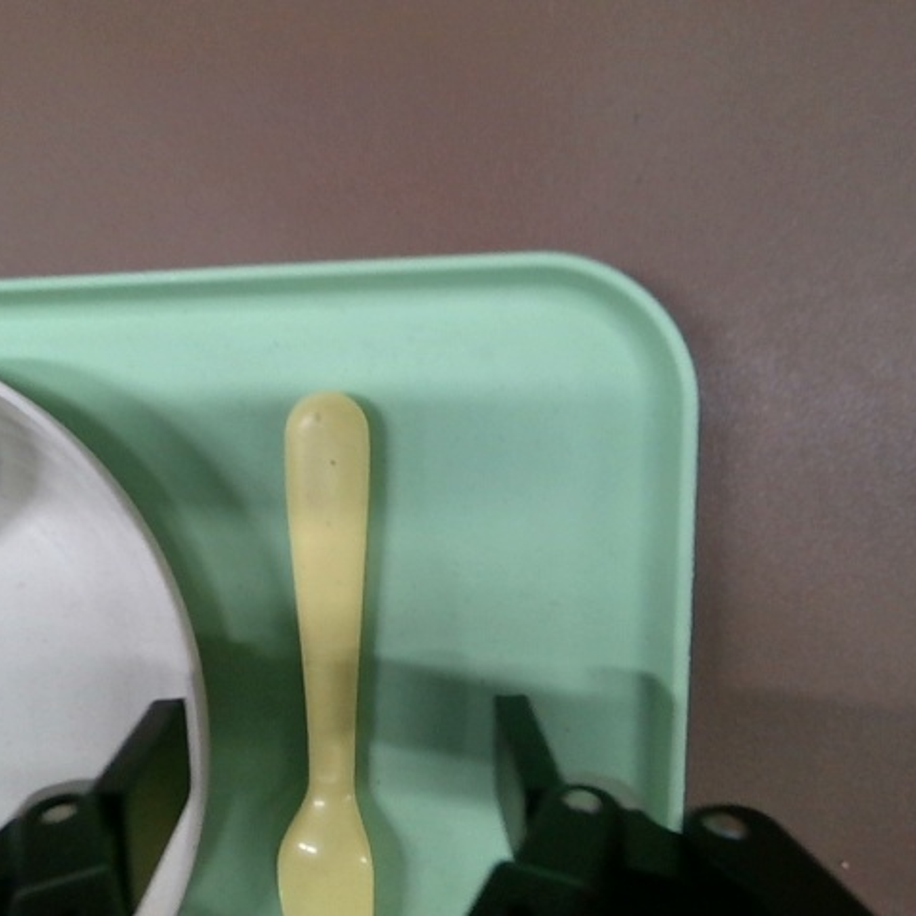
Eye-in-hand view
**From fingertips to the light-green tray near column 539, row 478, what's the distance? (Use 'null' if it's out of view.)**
approx 7.3 centimetres

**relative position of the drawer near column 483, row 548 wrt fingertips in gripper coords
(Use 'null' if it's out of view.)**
null

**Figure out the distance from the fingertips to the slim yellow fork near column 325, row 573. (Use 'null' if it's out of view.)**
Looks like 3.9 centimetres.

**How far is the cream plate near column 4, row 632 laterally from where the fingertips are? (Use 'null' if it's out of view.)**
Approximately 10.2 centimetres to the left.

